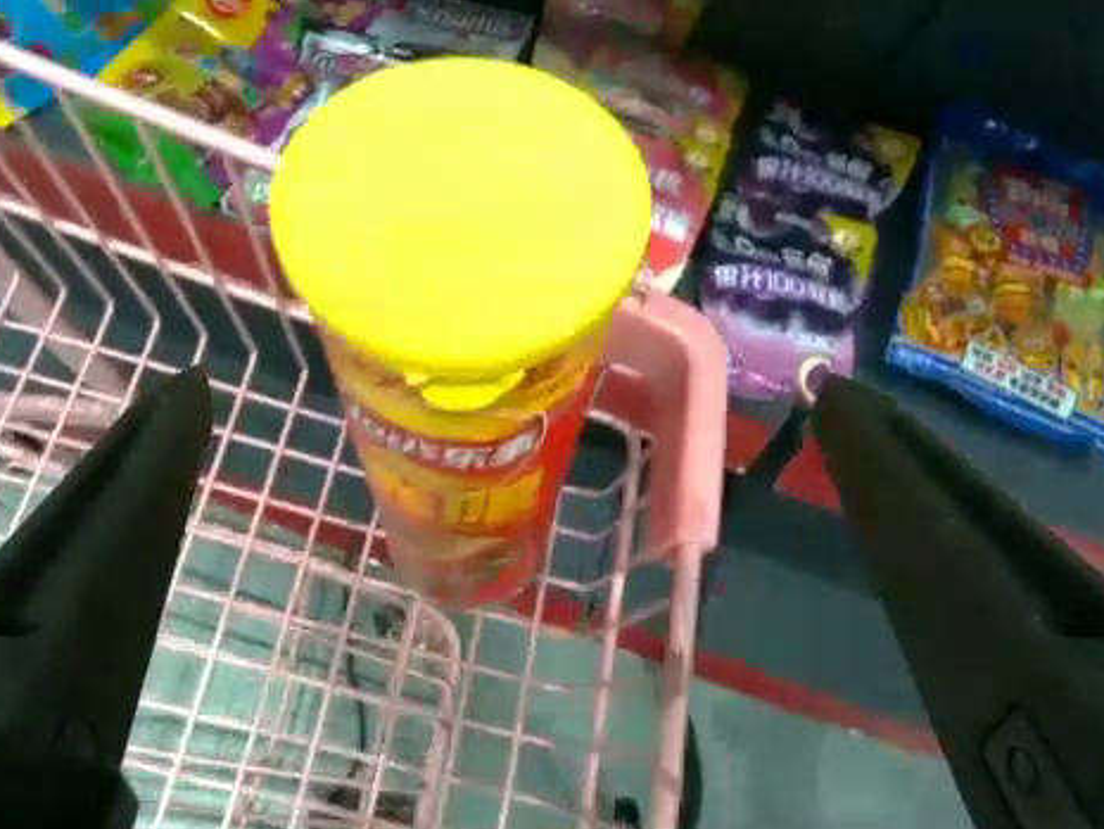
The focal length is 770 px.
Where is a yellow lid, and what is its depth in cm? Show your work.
Pixel: (464, 186)
Edge pixels: (269, 217), (649, 217)
Size in pixels = 649 - 269 = 380 px
Real size ~ 6.8 cm
Depth = focal length * real size / size in pixels = 770 * 6.8 / 380 = 13.8 cm
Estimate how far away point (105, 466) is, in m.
0.10
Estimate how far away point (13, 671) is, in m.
0.07
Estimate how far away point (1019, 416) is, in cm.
47.9
